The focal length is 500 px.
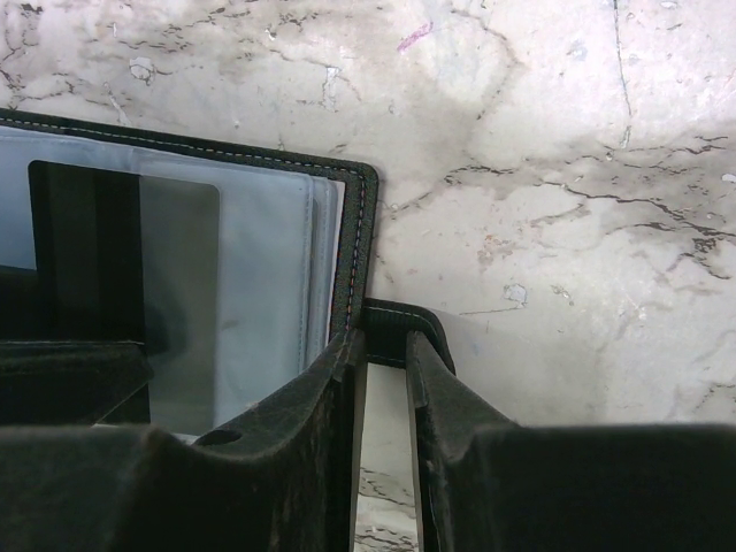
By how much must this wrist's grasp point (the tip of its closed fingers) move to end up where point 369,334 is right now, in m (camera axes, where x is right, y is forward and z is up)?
(-0.004, 0.006, 0.002)

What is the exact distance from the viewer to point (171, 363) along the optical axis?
0.537 ft

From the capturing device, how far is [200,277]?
0.153 meters

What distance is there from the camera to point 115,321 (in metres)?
0.159

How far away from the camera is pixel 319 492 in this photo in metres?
0.076

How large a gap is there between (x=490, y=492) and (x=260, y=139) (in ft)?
0.448

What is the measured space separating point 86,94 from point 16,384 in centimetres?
9.1

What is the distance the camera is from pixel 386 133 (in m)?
0.141

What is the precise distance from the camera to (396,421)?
16.5 cm

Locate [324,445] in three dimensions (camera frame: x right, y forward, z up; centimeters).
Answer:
(-0.7, 8.1, -2.7)

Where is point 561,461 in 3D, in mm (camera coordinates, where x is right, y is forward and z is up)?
(12, 31, -12)

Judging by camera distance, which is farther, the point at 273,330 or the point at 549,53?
the point at 273,330

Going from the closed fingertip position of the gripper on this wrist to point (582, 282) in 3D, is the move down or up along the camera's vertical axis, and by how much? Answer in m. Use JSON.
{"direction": "up", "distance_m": 0.018}

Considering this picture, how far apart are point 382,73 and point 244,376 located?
0.333 ft

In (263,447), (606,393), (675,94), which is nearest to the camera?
(263,447)

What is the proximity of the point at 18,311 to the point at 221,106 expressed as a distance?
0.088m

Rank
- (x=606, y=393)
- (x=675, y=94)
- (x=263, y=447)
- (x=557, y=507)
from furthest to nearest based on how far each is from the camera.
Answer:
(x=606, y=393)
(x=675, y=94)
(x=263, y=447)
(x=557, y=507)

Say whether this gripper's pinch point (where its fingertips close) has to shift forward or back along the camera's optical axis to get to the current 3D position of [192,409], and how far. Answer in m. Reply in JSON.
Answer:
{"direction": "forward", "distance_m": 0.021}

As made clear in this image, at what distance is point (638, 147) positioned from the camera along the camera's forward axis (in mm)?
126

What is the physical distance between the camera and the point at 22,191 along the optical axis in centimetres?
15.8

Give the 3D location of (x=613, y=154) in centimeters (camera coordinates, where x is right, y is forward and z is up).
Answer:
(6.5, 12.8, 3.2)

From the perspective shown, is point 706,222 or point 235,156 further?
point 235,156

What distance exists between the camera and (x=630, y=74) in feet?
0.399

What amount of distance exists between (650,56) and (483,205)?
5.5 centimetres

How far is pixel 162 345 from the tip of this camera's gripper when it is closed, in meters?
0.071

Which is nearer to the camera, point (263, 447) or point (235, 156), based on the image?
point (263, 447)

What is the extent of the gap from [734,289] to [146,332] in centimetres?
17.3
